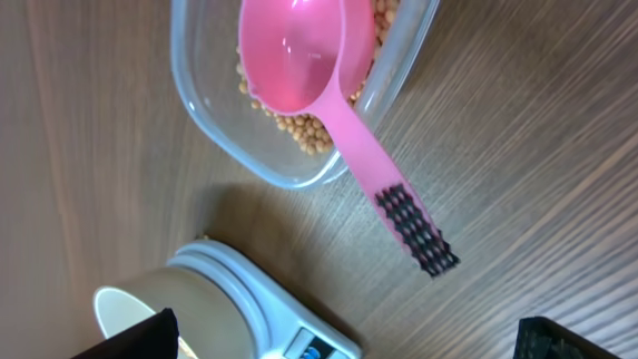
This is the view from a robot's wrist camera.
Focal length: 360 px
**Question:** Must the jaws be moved left so they line up with the bowl at pixel (243, 132)? Return JSON.
**Answer:** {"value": true}

**Question:** How far does the white scale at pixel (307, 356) sit from the gripper fingertips? I need it in mm. No need to be exact. Return JSON.
**Answer:** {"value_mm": 292}

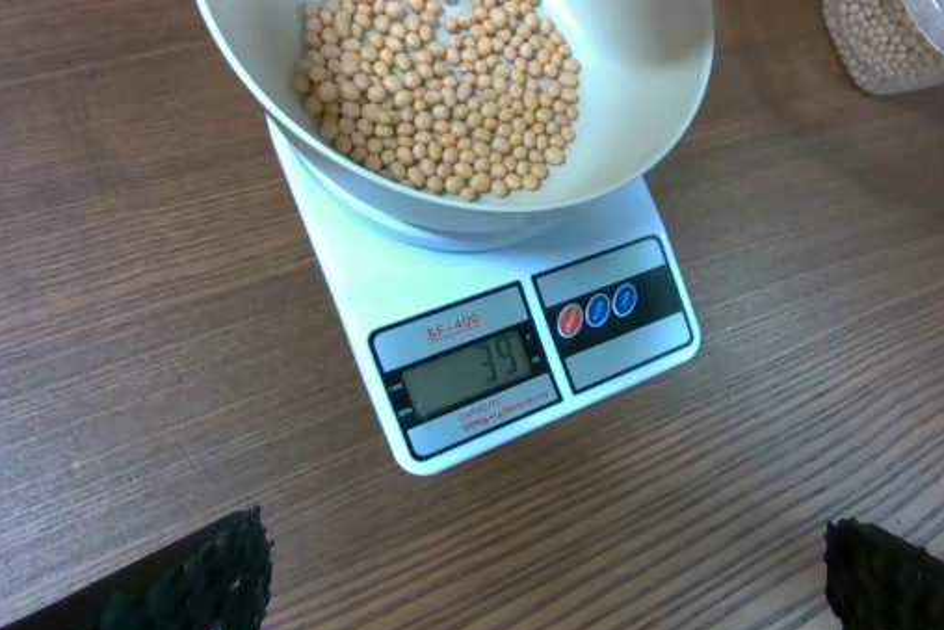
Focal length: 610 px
**Question:** Must the jaws be moved left so they line up with the white scale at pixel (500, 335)? Return JSON.
**Answer:** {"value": true}

**Question:** How far does the white bowl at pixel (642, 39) sit from the gripper fingertips? I need it in mm. No need to be exact. Return JSON.
**Answer:** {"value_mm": 215}

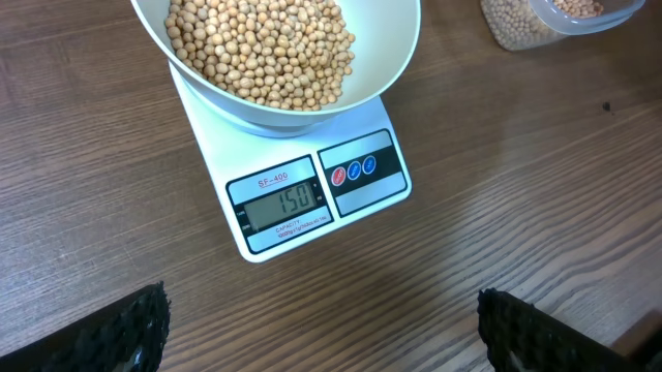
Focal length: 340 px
**Question:** Must the jaws be moved left so they line up with the white bowl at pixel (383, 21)? Return JSON.
**Answer:** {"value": false}

**Question:** How far does the white scale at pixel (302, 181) sit from the gripper fingertips? I need it in mm. No need to be exact. Return JSON.
**Answer:** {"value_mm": 167}

